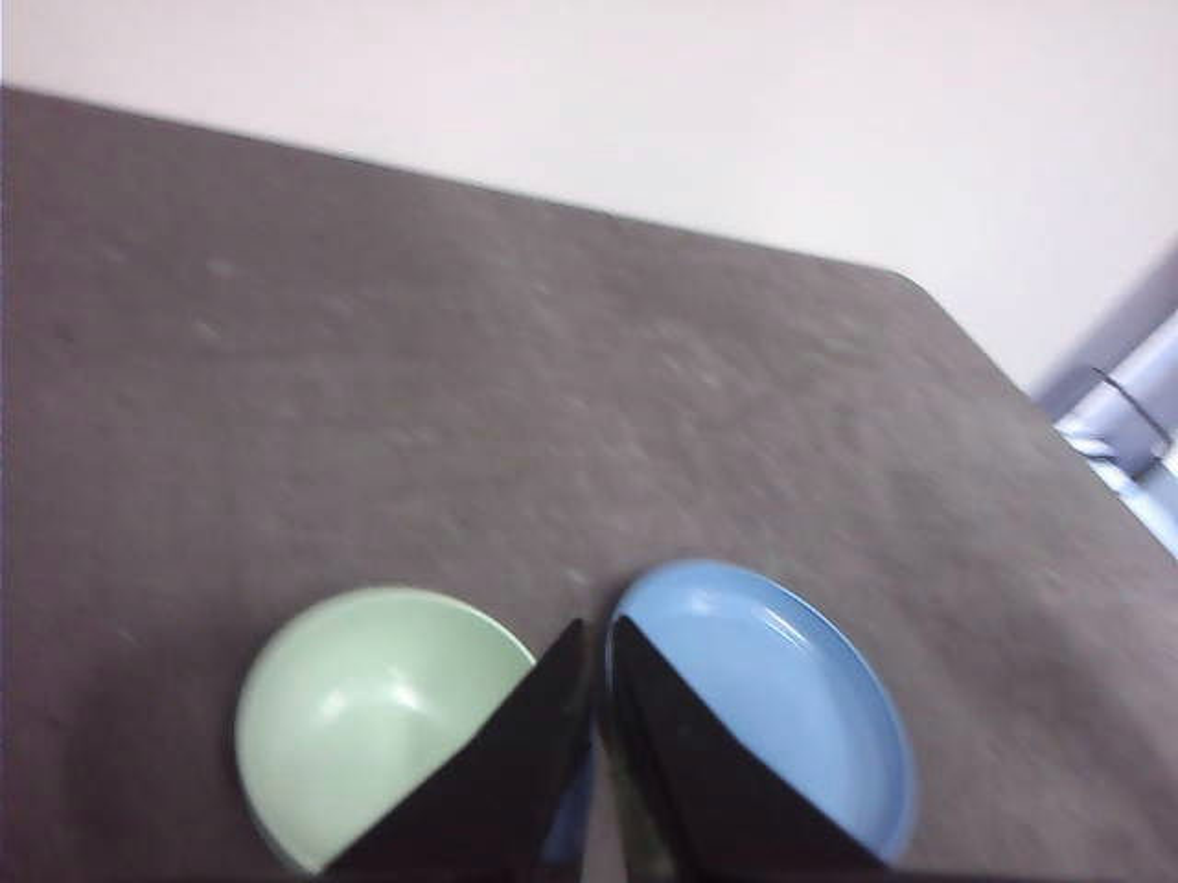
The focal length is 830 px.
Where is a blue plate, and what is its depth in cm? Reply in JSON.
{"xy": [762, 657], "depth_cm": 53.7}
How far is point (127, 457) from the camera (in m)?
0.441
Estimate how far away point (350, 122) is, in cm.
74.1
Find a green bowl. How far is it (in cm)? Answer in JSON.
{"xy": [378, 681], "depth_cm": 39.6}
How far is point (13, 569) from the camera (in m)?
0.374
